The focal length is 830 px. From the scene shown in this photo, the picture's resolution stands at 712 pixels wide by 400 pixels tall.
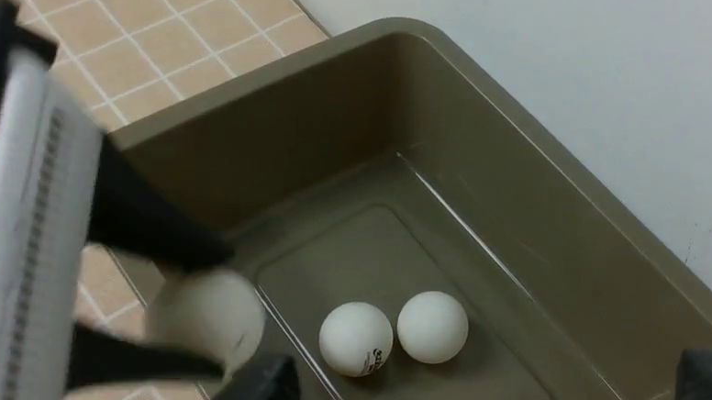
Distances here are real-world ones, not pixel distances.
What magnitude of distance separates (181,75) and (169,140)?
0.494 ft

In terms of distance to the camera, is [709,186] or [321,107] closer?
[709,186]

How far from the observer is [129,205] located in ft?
0.804

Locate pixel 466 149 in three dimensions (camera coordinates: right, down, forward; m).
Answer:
(0.068, -0.032, 0.514)

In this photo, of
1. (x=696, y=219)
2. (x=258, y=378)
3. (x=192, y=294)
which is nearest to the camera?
(x=258, y=378)

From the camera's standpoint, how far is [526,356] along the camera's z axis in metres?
0.486

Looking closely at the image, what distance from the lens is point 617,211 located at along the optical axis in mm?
438

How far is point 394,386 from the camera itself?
469 mm

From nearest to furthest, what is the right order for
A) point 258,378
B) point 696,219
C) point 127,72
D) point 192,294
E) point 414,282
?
point 258,378, point 192,294, point 696,219, point 414,282, point 127,72

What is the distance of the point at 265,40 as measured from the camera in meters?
0.635

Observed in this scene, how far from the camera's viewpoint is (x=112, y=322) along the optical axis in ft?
1.585

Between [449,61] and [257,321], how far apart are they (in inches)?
10.53

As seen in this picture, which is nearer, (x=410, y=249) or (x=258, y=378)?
(x=258, y=378)

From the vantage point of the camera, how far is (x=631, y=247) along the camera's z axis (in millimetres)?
427

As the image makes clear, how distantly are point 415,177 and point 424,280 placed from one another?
0.266 ft

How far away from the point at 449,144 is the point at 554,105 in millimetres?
86

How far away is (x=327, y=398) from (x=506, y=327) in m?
0.116

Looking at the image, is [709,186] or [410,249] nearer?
[709,186]

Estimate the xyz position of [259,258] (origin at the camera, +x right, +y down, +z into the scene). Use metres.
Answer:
(-0.058, 0.035, 0.516)

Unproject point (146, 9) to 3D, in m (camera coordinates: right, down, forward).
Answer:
(-0.153, -0.141, 0.643)

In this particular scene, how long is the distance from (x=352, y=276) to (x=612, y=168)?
17.0 cm

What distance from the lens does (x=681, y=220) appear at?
1.358ft

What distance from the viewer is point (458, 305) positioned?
47.1 cm
